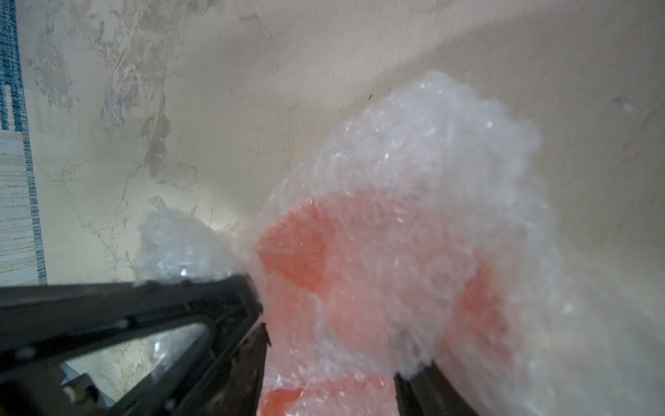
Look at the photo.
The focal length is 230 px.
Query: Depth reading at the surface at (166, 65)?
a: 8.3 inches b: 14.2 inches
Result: a
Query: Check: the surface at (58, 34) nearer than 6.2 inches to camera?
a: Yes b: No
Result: b
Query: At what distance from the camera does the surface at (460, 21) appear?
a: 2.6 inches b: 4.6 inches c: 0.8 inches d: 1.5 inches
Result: b
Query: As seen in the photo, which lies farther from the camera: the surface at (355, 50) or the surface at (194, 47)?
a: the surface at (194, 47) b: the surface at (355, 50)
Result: a
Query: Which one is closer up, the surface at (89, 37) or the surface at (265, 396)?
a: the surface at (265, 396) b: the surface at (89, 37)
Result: a
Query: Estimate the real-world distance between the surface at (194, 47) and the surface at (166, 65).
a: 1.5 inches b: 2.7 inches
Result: a
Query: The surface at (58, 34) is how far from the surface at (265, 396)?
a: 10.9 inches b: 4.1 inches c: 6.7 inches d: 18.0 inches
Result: d
